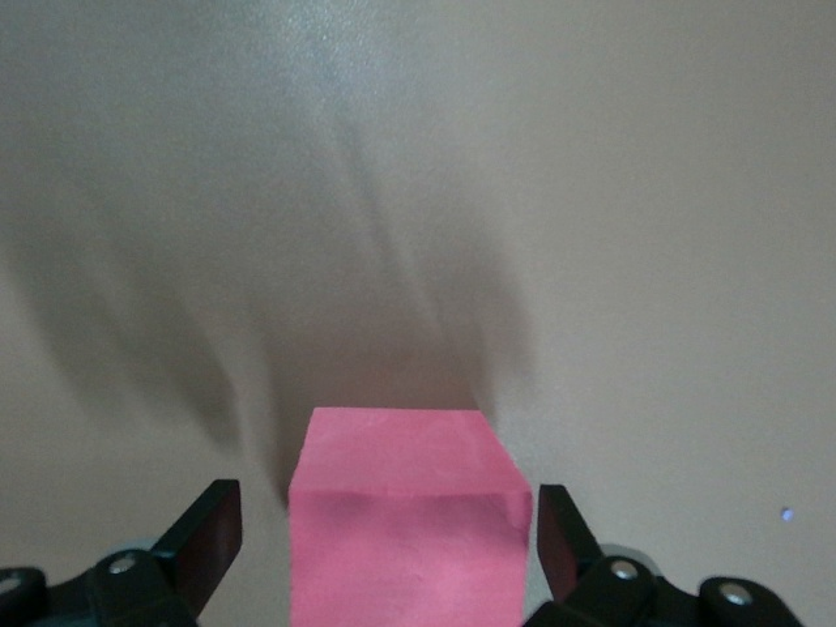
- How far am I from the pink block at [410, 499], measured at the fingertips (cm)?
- 4.8 cm
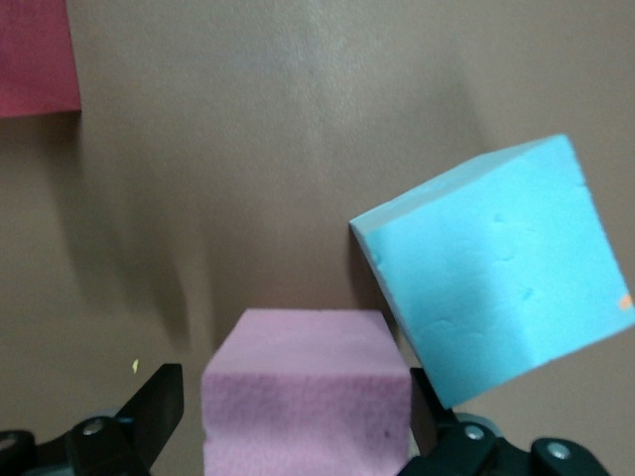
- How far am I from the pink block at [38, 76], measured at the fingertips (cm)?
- 15.3 cm
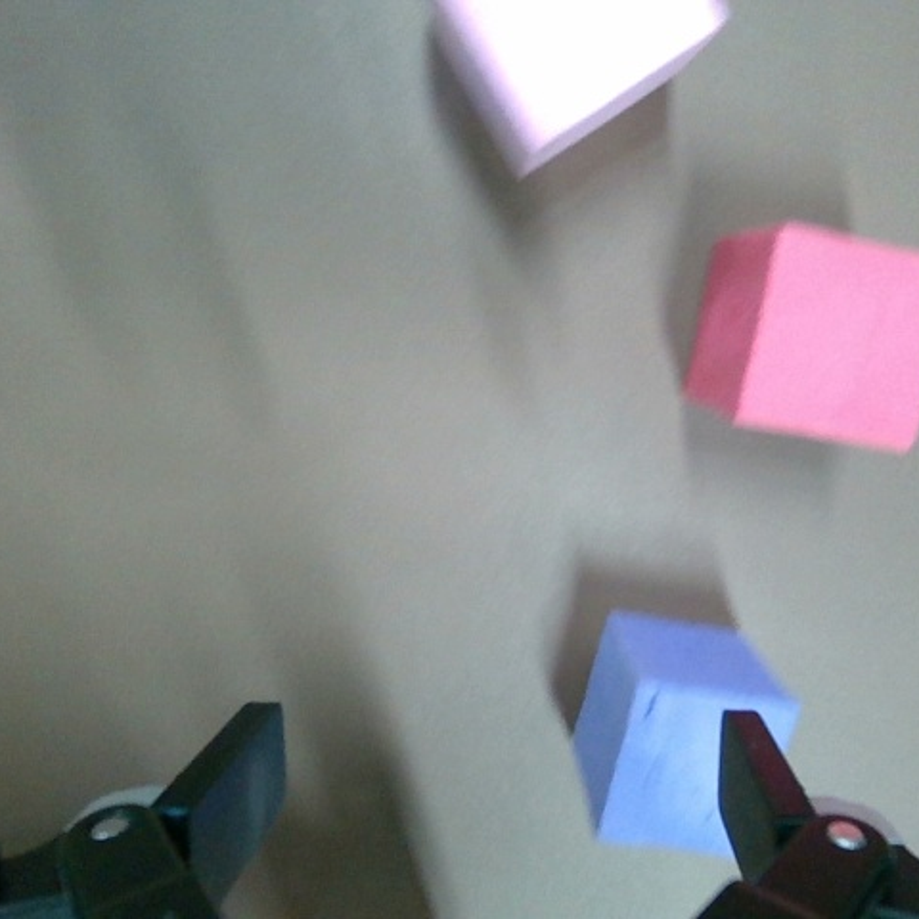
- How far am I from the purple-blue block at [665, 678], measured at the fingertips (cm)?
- 10.3 cm
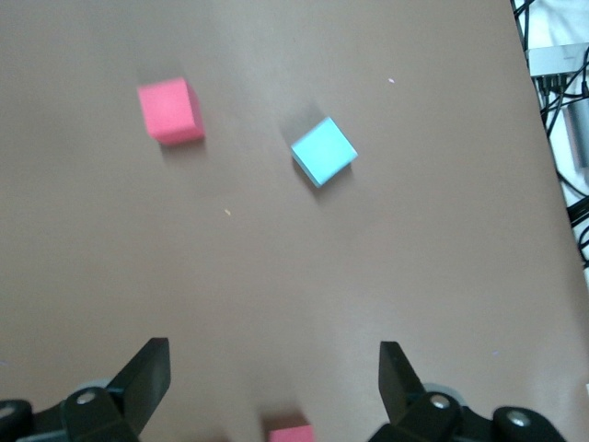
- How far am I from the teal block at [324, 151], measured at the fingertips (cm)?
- 32.2 cm
